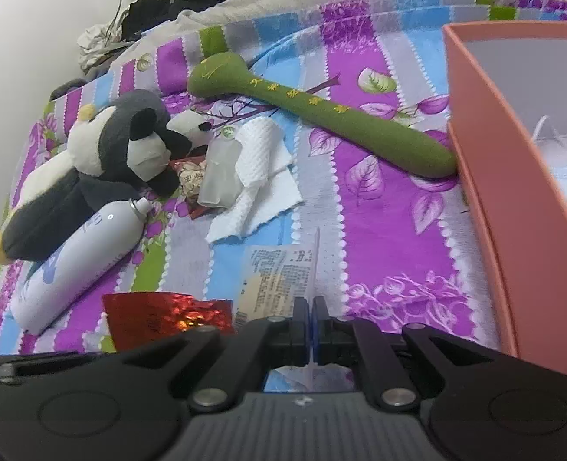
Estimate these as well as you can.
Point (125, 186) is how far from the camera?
36.1 centimetres
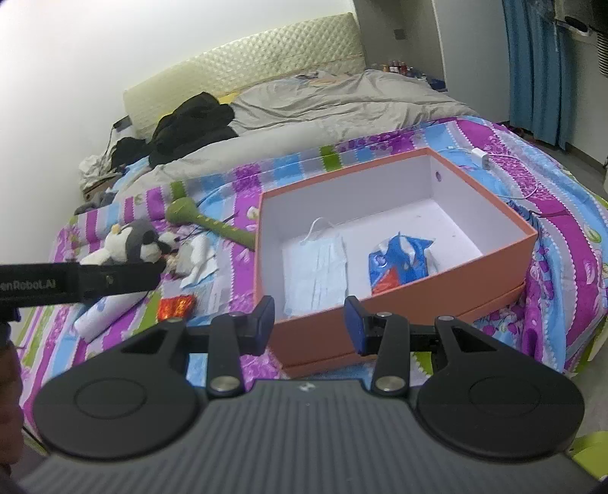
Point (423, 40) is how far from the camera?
160.8 centimetres
